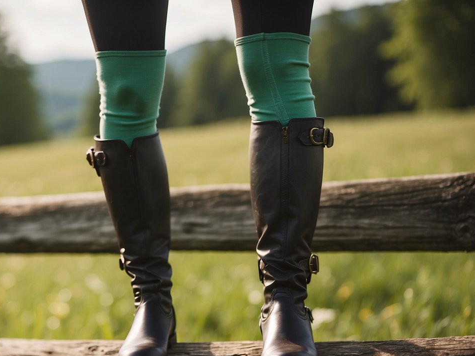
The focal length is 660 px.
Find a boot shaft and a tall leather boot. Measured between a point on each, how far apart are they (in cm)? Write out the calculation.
Boot shaft: pixel (138, 212), depth ~ 111.0 cm
Tall leather boot: pixel (288, 243), depth ~ 102.2 cm
Difference across the image ~ 24.3 cm
Depth difference = 111.0 - 102.2 = 8.8 cm
Straight-line distance = sqrt(difference across the image**2 + depth difference**2) = sqrt(24.3**2 + 8.8**2) = 25.8 cm
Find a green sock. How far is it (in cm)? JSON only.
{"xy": [130, 93], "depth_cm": 106.5}
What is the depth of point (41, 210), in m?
1.428
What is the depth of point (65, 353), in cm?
118.8
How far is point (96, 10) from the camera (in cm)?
105.6
